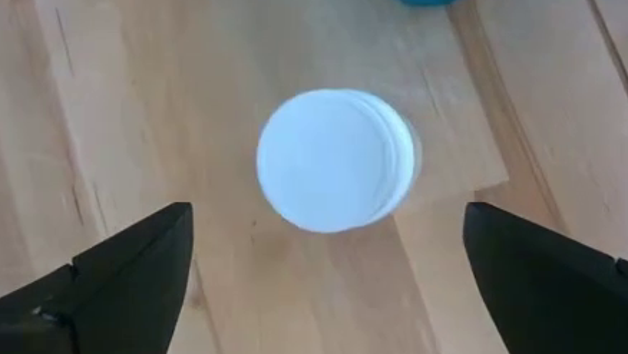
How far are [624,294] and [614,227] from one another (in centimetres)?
11.0

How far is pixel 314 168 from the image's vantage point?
0.12 meters

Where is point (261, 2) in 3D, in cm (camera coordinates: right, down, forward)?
(-2.2, -7.4, 19.1)

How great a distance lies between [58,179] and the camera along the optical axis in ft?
0.74

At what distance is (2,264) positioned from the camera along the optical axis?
236 mm

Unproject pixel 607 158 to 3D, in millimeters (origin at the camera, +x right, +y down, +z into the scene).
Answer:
(99, -7, 161)

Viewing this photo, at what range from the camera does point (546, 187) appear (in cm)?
16.7

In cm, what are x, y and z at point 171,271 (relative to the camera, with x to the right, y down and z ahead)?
(-2.7, 1.8, 9.0)

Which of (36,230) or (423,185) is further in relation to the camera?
(36,230)

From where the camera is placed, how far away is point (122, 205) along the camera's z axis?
215 mm

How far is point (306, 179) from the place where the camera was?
0.12m

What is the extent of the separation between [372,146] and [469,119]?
0.07 metres

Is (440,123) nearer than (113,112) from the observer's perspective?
Yes

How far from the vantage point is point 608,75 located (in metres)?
0.16

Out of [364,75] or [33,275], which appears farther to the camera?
[33,275]

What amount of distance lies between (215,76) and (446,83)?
95mm

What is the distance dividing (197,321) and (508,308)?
15.0cm

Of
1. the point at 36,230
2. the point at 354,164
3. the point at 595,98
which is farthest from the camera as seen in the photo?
the point at 36,230

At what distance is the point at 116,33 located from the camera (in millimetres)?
211

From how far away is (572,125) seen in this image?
0.536 feet

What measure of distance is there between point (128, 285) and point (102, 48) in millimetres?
177

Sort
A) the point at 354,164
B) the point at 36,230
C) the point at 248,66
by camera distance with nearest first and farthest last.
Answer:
1. the point at 354,164
2. the point at 248,66
3. the point at 36,230

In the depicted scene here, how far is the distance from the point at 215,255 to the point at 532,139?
0.13 m
